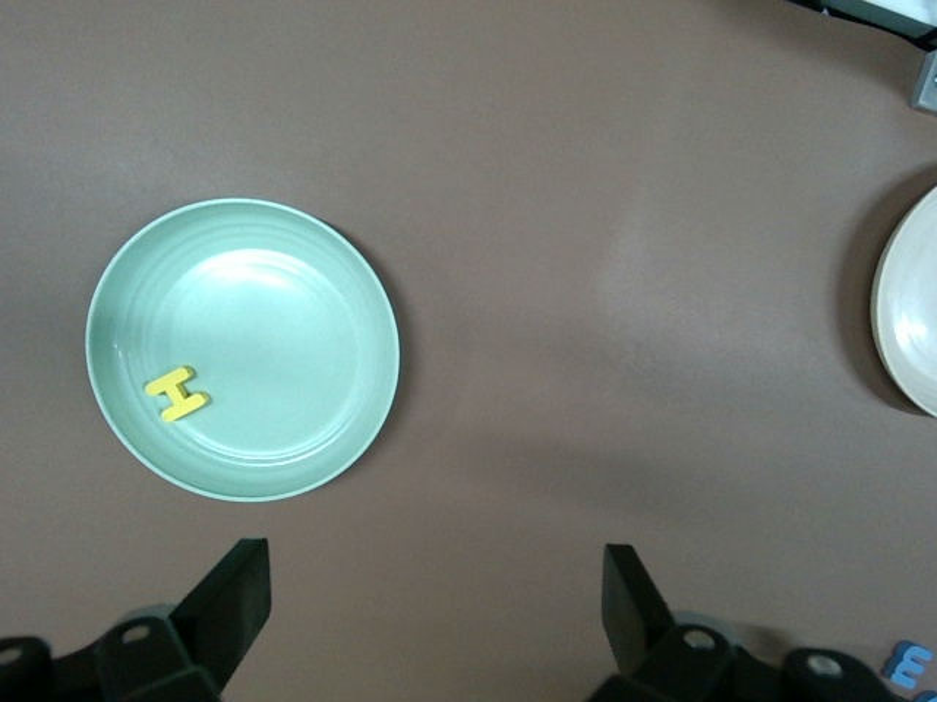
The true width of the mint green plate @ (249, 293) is 19.9 cm.
